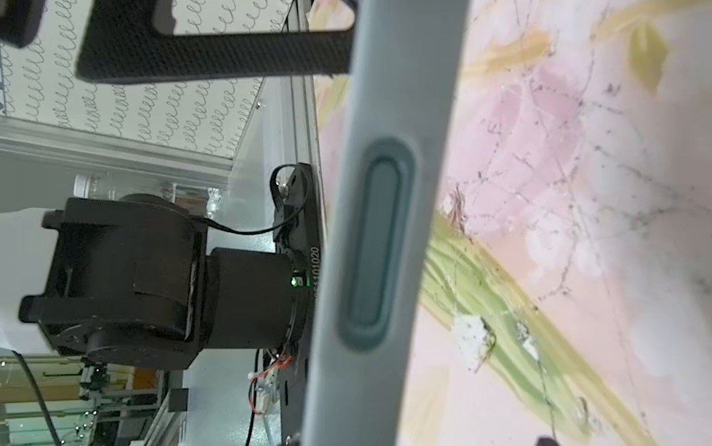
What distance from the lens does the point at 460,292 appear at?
7.78 inches

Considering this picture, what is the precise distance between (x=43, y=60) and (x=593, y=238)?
1.982ft

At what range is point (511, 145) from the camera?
0.576 ft

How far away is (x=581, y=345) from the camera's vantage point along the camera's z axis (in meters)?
0.14

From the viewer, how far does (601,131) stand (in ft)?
0.46

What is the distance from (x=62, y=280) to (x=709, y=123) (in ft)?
1.02

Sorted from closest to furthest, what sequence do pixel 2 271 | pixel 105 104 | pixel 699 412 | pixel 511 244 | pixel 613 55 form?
pixel 699 412
pixel 613 55
pixel 511 244
pixel 2 271
pixel 105 104

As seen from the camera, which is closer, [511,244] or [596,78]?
[596,78]

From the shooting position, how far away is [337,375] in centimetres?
5.4

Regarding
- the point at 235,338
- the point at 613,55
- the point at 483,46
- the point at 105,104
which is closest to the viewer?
the point at 613,55

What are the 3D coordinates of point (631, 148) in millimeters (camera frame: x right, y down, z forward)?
(79, -20, 130)

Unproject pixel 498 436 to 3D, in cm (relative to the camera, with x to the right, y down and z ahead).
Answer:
(5.1, 6.9, 17.0)

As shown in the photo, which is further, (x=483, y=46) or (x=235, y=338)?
(x=235, y=338)

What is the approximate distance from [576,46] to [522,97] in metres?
0.03

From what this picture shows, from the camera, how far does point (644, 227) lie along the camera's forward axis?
125 millimetres

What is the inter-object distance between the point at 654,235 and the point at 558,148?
0.04m

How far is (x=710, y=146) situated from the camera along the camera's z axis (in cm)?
11.1

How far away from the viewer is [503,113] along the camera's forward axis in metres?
0.18

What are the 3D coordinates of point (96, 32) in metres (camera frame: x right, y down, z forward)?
(-0.059, -0.042, 0.118)

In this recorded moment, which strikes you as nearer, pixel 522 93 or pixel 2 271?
pixel 522 93

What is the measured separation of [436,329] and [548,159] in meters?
0.09

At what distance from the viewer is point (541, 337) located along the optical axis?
0.15m

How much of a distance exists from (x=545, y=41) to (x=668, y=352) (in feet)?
0.34
